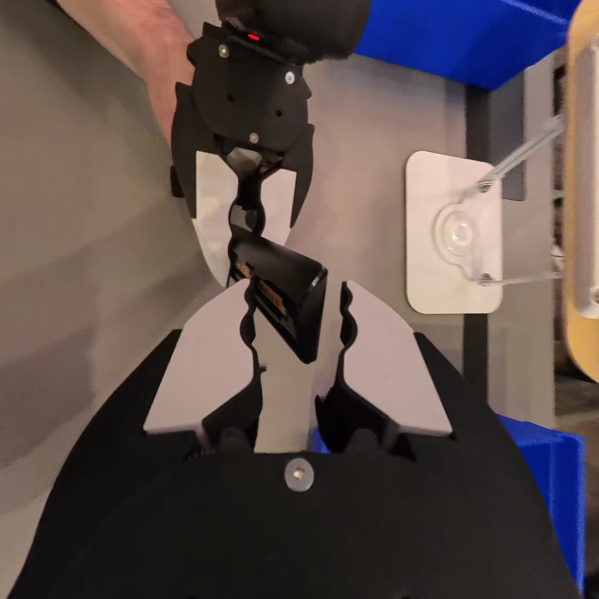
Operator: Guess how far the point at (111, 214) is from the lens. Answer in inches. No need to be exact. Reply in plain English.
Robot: The distance from the camera to the point at (111, 214) is 10 in.
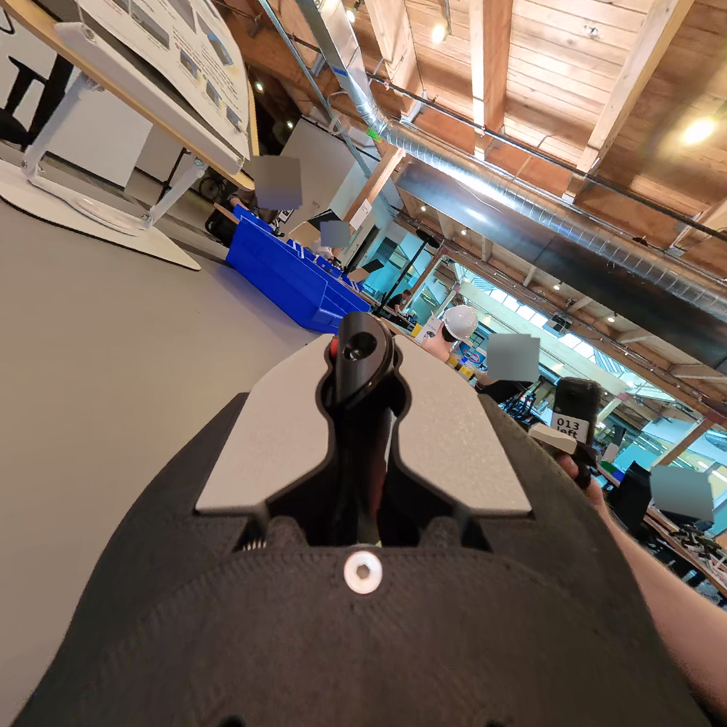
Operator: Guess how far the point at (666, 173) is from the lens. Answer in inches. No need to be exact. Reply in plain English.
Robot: The distance from the camera to the point at (666, 173) is 117 in.
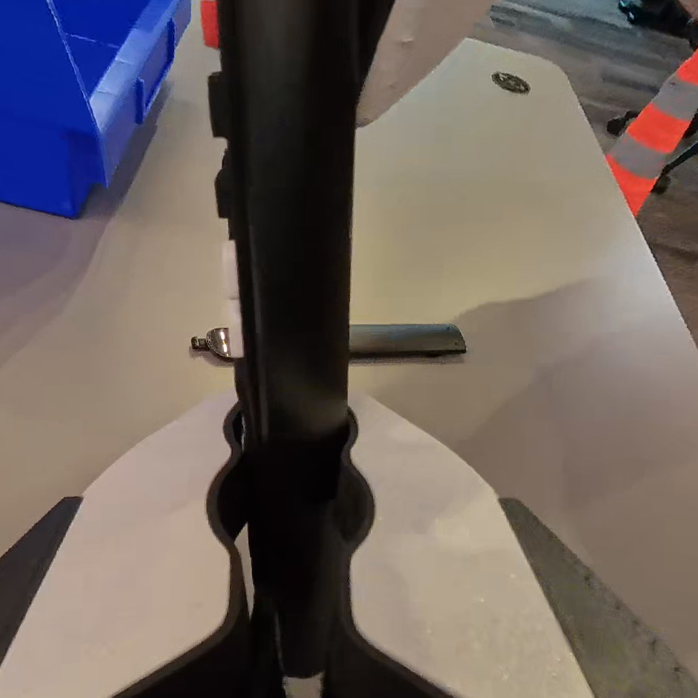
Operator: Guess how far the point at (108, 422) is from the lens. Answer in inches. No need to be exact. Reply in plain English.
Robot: The distance from the camera to the point at (108, 422) is 9 in.
